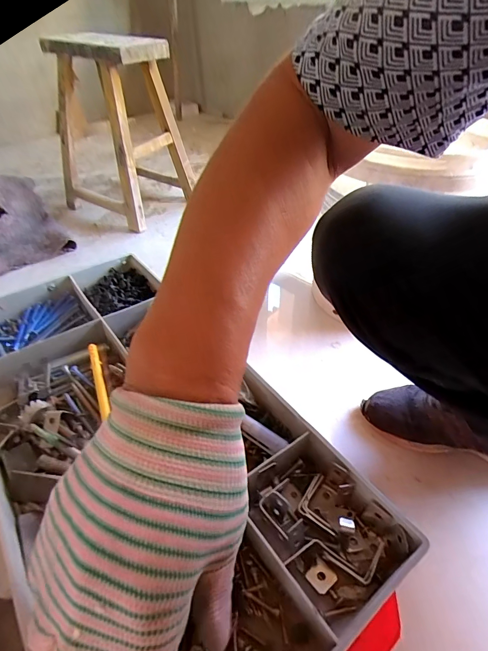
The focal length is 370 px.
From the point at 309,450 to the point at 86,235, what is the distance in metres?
0.970

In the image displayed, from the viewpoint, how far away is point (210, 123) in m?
1.921

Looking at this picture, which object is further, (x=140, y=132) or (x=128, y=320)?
(x=140, y=132)

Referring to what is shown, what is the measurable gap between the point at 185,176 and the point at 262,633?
1181 millimetres

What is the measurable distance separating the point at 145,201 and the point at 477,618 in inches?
49.10

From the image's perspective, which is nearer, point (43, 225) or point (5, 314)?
point (5, 314)

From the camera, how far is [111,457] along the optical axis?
0.174m

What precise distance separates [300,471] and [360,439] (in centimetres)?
33.6

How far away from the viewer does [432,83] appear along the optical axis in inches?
8.02

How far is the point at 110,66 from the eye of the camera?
88.7 centimetres

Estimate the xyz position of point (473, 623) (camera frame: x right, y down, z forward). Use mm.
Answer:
(272, 354, 436)

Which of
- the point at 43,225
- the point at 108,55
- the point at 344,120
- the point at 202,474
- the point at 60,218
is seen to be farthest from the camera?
the point at 60,218

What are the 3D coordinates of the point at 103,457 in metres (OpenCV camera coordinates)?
(-0.067, 0.063, 0.177)

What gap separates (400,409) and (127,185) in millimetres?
869

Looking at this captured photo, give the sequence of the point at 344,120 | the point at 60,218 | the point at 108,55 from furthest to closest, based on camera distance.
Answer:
1. the point at 60,218
2. the point at 108,55
3. the point at 344,120

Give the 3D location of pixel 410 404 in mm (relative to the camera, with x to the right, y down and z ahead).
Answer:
(261, 123, 576)

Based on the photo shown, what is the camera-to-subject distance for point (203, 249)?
0.212m

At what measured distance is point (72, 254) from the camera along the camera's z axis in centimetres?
98.0

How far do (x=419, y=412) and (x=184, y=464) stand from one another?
49.5 centimetres

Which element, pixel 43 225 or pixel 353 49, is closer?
pixel 353 49

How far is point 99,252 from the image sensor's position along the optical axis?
1.002 metres

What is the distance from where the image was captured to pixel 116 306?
1.344 ft

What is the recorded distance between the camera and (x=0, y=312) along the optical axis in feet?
1.330
